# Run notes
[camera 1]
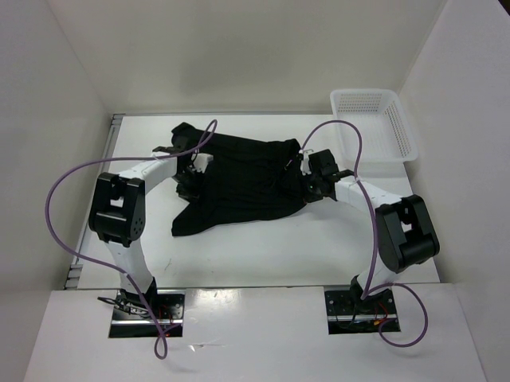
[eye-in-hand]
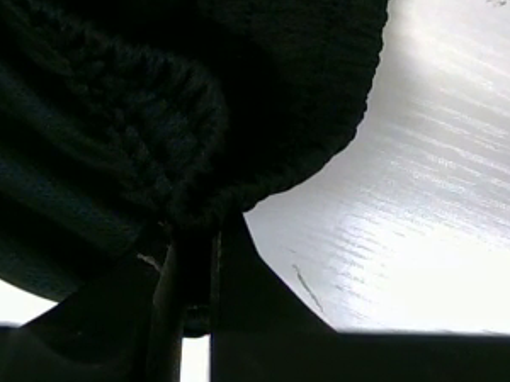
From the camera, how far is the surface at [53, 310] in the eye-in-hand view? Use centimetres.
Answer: Measured from the camera, the surface at [53, 310] in the eye-in-hand view is 8.6 centimetres away.
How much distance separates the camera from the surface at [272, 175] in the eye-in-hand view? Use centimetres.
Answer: Looking through the camera, the surface at [272, 175] in the eye-in-hand view is about 14.8 centimetres away.
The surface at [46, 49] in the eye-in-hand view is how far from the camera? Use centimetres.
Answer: From the lens, the surface at [46, 49] in the eye-in-hand view is about 15.5 centimetres away.
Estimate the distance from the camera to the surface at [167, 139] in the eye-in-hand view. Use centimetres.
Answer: The surface at [167, 139] in the eye-in-hand view lies at roughly 14.7 centimetres from the camera.
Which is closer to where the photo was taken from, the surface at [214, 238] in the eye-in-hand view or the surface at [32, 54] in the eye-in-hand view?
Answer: Of the surface at [214, 238] in the eye-in-hand view and the surface at [32, 54] in the eye-in-hand view, the camera is closer to the surface at [214, 238] in the eye-in-hand view.
